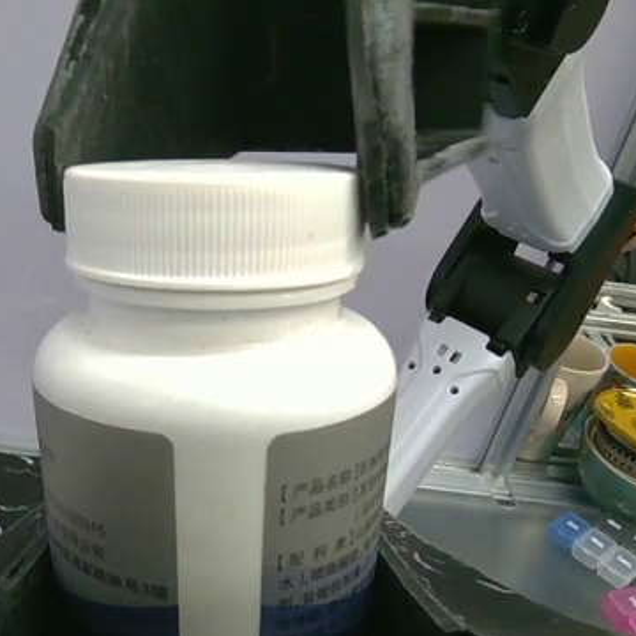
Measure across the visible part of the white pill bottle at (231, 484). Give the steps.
True size ≈ 4.5 cm
Endpoints: (45, 484), (382, 484)
Size in the image = 382 - 45 = 337 px
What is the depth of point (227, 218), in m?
0.071
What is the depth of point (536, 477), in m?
0.798
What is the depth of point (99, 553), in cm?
8.7
